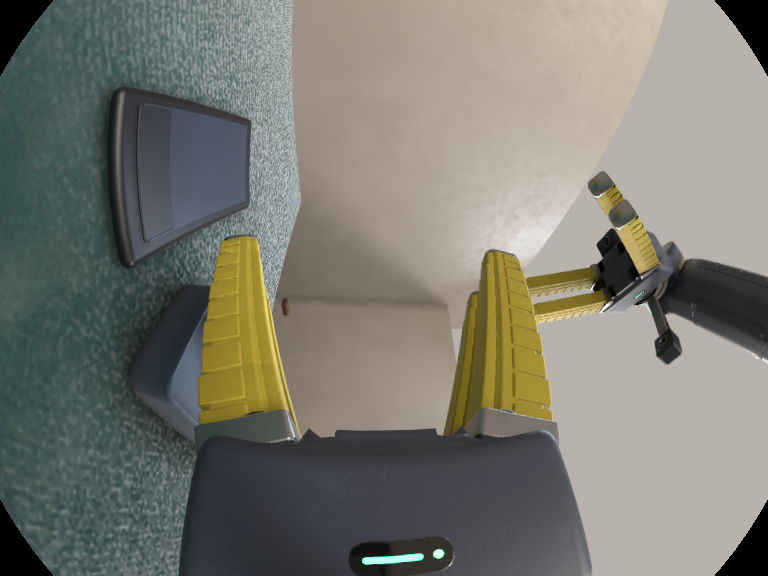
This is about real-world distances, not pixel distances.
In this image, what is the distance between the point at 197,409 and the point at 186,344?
0.088m

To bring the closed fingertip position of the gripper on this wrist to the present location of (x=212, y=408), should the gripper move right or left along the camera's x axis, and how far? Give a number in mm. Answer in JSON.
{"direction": "left", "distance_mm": 36}

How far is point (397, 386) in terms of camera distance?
1469 millimetres

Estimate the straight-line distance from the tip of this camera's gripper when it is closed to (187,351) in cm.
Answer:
14.9

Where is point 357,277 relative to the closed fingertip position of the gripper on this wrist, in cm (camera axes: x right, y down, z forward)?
(-14.9, -5.3, 139.9)

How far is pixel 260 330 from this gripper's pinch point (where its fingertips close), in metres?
0.080

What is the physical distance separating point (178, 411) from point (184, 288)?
85 millimetres

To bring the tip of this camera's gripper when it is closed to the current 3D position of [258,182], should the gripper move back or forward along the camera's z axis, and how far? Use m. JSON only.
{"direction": "forward", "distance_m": 0.134}

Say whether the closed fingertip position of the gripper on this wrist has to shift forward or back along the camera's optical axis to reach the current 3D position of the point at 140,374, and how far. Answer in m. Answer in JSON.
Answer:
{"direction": "back", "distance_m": 0.055}

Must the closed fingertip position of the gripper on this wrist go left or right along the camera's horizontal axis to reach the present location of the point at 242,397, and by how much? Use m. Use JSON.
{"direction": "left", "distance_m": 0.029}

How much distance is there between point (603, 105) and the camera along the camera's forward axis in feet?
2.009

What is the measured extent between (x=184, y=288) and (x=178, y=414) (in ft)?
0.280

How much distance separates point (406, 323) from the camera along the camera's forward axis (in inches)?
67.52

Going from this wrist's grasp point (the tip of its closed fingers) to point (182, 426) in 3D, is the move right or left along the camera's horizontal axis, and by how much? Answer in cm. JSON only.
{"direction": "left", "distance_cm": 11.9}

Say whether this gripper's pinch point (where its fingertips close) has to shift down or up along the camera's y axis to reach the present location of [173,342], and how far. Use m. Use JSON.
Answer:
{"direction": "down", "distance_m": 0.039}

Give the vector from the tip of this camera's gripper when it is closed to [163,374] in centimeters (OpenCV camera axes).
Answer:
(-10.5, 5.3, -5.1)

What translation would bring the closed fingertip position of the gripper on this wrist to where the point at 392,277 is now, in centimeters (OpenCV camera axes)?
(5.7, -5.3, 140.9)

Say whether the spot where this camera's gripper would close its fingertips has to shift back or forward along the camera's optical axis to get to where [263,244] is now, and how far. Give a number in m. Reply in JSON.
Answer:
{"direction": "forward", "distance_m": 0.179}

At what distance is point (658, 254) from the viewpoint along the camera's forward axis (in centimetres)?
15.2

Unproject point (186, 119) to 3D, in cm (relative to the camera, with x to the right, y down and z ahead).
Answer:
(-12.1, -10.3, 10.6)
